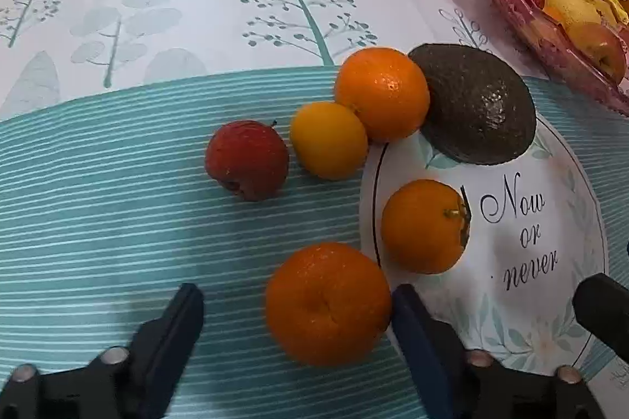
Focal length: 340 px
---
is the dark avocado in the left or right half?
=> Right.
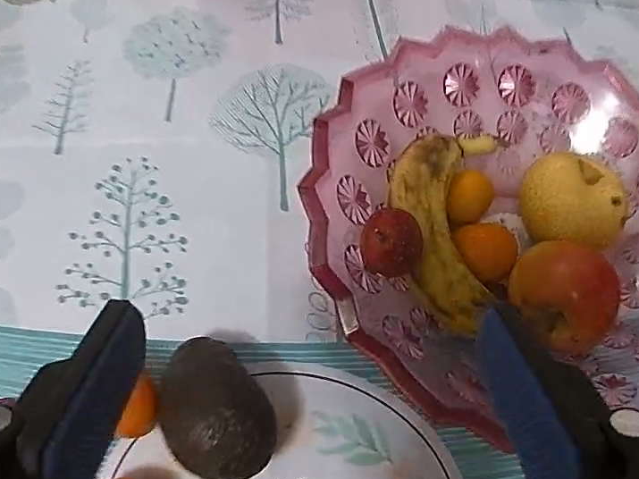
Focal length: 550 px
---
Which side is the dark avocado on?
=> Left.
